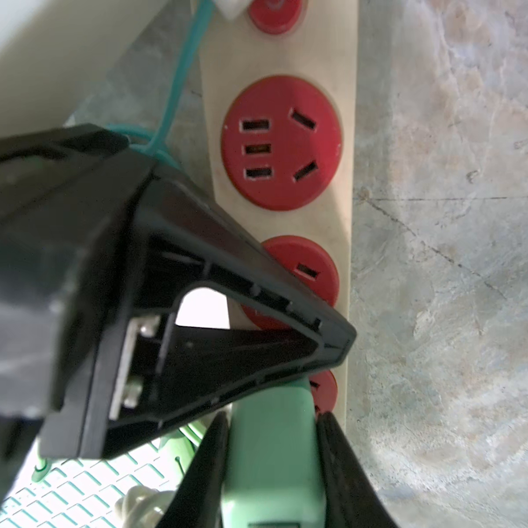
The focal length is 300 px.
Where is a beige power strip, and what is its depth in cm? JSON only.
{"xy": [314, 52], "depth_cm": 8.5}
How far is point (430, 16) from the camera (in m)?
0.10
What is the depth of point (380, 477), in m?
0.18
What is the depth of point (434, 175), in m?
0.12
